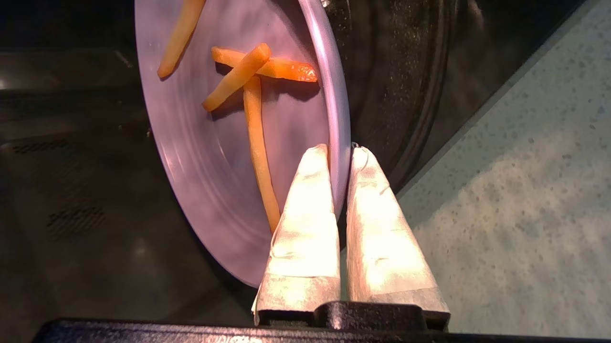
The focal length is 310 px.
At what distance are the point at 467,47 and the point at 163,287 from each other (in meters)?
0.283

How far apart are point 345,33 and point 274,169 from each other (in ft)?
0.282

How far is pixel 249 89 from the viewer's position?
17.1cm

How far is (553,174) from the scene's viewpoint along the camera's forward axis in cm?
16.6

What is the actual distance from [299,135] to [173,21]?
123 millimetres

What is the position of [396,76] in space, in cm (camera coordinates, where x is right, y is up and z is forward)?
(4.8, 5.1, 16.3)

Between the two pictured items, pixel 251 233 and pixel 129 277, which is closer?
pixel 251 233

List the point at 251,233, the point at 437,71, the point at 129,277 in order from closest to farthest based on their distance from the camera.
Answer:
the point at 437,71, the point at 251,233, the point at 129,277

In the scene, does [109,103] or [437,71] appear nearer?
[437,71]

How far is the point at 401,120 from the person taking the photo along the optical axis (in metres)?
0.170

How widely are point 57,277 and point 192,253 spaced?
0.103 meters

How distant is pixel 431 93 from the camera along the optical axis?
0.508ft

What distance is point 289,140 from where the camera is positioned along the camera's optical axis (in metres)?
0.161

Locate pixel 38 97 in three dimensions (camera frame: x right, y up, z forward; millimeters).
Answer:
(-264, 74, 301)

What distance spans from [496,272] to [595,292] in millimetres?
48

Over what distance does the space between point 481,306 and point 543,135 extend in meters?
0.128

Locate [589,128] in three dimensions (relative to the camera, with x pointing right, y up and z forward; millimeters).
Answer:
(140, 22, 151)

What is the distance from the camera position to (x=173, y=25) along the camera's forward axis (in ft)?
0.654

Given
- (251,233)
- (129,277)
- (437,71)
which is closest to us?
(437,71)

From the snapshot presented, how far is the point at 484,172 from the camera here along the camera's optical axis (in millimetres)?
191

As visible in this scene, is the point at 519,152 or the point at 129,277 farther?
the point at 129,277

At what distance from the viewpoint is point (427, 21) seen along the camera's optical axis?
14.4 cm

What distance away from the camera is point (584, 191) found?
159 mm
